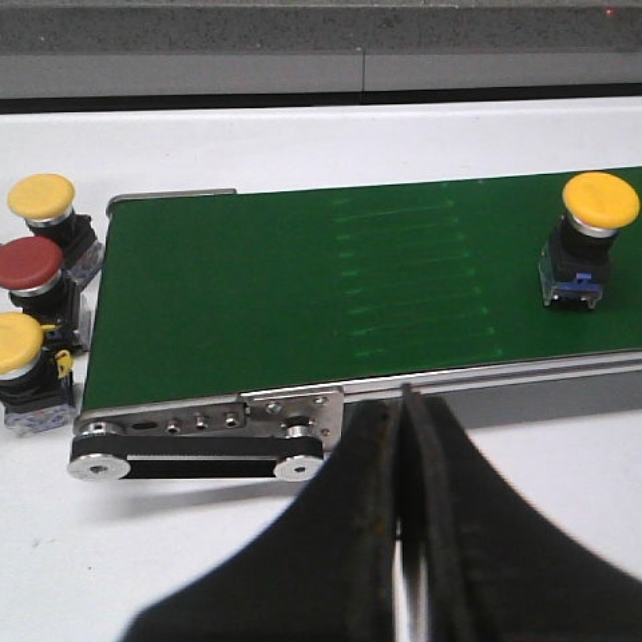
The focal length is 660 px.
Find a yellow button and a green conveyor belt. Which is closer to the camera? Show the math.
Yellow button: pixel (599, 199), depth ≈ 34.4 cm
Green conveyor belt: pixel (237, 293), depth ≈ 37.9 cm
Comparison: 34.4 < 37.9
Answer: yellow button
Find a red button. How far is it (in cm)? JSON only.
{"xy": [28, 261], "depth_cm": 37.5}
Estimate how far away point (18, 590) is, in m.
0.337
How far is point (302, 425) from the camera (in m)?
0.355
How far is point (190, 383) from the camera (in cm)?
33.9
